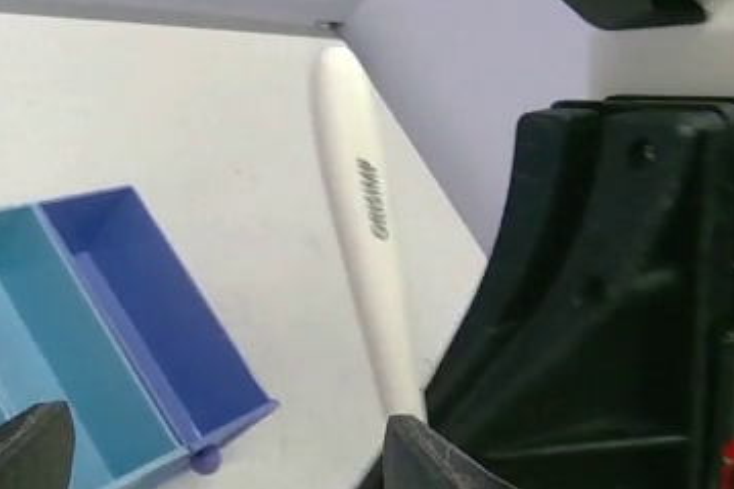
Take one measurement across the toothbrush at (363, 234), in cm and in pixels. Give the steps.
True size ≈ 1.3 cm
Opposite edges: (337, 240), (395, 229)
Size in the image = sqrt((395 - 337)^2 + (240 - 229)^2) = 59 px
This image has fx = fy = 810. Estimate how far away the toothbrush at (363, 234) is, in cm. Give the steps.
Distance from the camera = focal length * true size / size in the image = 810 * 1.3 / 59 = 17.8 cm
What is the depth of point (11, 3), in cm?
65.1
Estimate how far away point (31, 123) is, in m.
0.580
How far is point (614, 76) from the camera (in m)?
0.205
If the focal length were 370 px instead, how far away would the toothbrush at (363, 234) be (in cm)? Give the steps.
Distance from the camera = focal length * true size / size in the image = 370 * 1.3 / 59 = 8.2 cm
